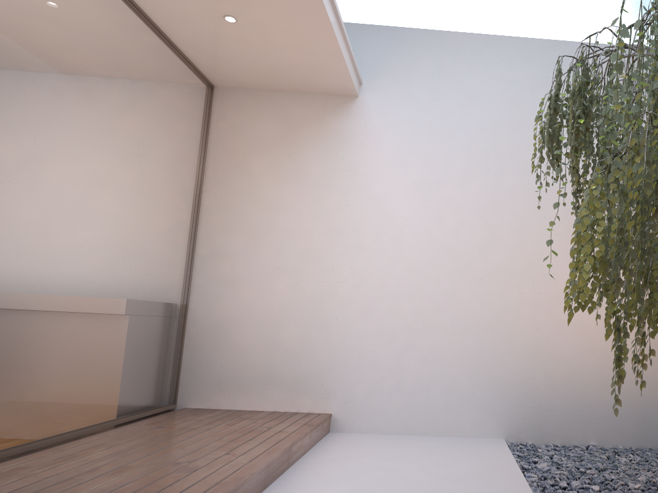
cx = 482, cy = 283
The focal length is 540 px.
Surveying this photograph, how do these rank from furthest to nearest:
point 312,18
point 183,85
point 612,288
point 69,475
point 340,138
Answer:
point 340,138
point 183,85
point 312,18
point 69,475
point 612,288

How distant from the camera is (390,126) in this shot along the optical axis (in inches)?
168

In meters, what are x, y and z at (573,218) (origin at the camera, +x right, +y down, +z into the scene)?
(0.72, -0.51, 4.29)

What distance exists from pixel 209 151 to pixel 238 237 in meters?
0.71

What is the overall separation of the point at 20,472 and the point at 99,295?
1.10 metres

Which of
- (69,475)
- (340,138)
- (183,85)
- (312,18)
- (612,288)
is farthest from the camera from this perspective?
(340,138)

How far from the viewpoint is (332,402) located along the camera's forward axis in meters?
4.05

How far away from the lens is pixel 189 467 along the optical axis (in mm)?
2410

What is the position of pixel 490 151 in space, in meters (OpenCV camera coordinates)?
(0.06, -1.05, 4.29)

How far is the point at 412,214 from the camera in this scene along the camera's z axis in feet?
13.8

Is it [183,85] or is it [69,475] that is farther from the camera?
[183,85]

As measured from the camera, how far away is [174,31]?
3420 millimetres

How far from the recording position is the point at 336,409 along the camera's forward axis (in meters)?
4.05

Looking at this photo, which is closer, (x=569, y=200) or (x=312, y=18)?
(x=312, y=18)

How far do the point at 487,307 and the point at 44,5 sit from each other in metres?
3.06

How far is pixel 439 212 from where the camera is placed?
422 centimetres

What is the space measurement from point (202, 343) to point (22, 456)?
5.06 feet

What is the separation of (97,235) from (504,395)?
9.25 feet

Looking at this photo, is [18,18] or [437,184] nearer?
[18,18]

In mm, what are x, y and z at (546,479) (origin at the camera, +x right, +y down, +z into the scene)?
(404, 1151, 3157)

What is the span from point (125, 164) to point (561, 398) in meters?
3.31

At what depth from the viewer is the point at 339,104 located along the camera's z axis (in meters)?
4.24

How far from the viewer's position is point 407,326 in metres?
4.13
